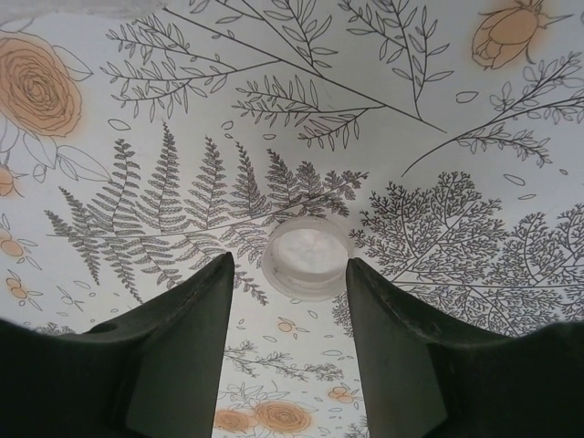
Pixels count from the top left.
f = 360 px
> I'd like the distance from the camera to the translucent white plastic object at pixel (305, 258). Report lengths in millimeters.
170 mm
